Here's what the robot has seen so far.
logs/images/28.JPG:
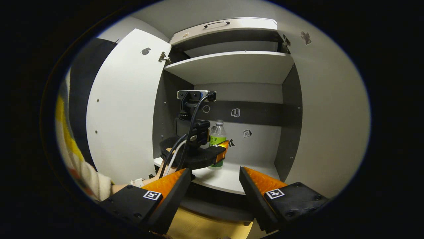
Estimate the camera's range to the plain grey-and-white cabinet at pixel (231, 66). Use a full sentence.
The depth of the plain grey-and-white cabinet at pixel (231, 66) is 13.1 inches.

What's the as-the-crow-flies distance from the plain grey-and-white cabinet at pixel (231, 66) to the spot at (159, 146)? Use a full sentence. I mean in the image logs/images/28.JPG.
The distance separating the plain grey-and-white cabinet at pixel (231, 66) and the spot at (159, 146) is roughly 17.9 inches.

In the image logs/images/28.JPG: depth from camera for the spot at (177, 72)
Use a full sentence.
The distance from the camera to the spot at (177, 72) is 16.1 inches.

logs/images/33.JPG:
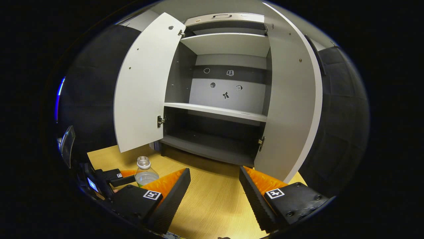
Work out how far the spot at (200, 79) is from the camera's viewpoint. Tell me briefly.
The spot at (200, 79) is at a depth of 24.8 inches.

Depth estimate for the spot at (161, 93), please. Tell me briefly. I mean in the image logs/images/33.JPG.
The scene depth at the spot at (161, 93) is 17.1 inches.

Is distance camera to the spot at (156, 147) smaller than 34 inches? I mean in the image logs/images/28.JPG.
Yes

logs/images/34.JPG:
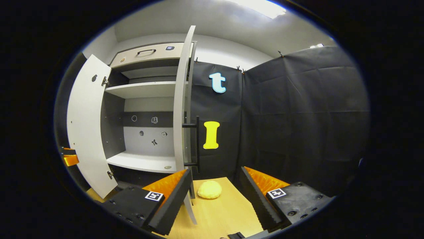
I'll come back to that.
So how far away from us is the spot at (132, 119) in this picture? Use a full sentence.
Seen from the camera, the spot at (132, 119) lies at a depth of 22.0 inches.

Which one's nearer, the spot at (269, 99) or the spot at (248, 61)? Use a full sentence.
Of the two, the spot at (269, 99) and the spot at (248, 61), the one nearest the camera is the spot at (269, 99).

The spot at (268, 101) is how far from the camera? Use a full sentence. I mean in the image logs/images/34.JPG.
The range from the camera to the spot at (268, 101) is 36.9 inches.

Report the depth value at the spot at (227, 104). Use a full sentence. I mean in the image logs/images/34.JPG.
The distance between the lens and the spot at (227, 104) is 49.8 inches.

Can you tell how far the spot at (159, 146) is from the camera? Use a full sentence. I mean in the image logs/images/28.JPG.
Seen from the camera, the spot at (159, 146) lies at a depth of 15.4 inches.

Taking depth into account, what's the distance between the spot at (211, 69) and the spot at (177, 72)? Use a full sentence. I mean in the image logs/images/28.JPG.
Measured in 3D, the distance from the spot at (211, 69) to the spot at (177, 72) is 6.3 inches.

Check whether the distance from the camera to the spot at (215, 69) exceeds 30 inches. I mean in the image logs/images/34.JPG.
Yes

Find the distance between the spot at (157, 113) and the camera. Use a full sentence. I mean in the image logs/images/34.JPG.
In camera coordinates, the spot at (157, 113) has a depth of 24.0 inches.

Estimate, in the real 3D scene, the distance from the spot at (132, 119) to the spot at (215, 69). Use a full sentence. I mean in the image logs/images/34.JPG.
The 3D distance between the spot at (132, 119) and the spot at (215, 69) comes to 47.0 inches.

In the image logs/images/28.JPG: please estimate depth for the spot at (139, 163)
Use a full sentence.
The spot at (139, 163) lies at roughly 11.6 inches from the camera.

